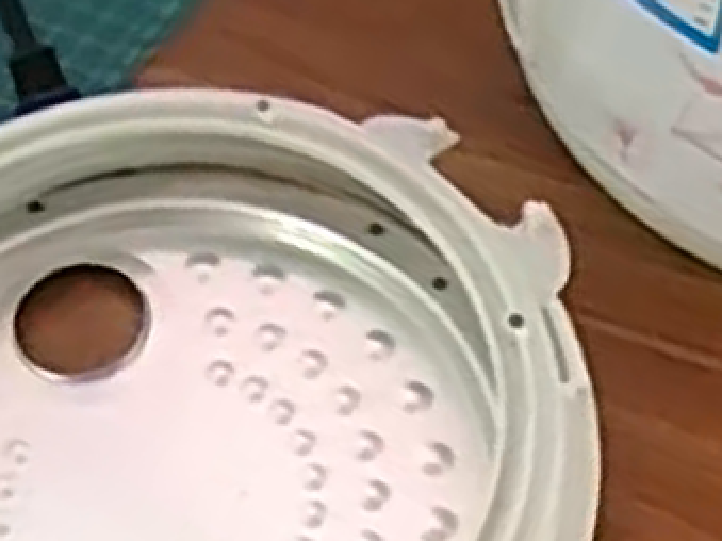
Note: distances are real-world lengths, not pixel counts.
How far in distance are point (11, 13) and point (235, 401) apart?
0.136 m

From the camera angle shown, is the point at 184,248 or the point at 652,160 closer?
the point at 652,160

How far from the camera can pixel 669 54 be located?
1.186 feet

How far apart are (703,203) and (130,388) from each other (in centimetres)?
14.4

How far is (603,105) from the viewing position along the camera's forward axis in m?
0.395

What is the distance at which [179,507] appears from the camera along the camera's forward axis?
395 millimetres

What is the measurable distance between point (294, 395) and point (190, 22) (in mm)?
141

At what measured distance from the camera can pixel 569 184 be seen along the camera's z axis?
42.5cm

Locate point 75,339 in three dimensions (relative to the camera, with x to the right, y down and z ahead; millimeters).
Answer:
(-72, 17, 423)

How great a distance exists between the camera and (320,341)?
42.1 centimetres

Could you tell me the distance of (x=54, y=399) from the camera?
414 mm

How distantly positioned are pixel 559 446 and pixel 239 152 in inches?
4.65

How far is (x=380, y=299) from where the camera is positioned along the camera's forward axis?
1.393 ft

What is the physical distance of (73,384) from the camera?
0.416 meters

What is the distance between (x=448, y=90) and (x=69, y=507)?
0.149 metres

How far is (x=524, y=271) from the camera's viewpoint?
15.92 inches

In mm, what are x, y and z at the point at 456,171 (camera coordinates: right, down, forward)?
(24, -25, 431)

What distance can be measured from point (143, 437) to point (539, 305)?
100 millimetres

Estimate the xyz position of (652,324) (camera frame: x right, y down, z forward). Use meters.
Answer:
(0.071, 0.013, 0.414)

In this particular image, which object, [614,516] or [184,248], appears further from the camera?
[184,248]
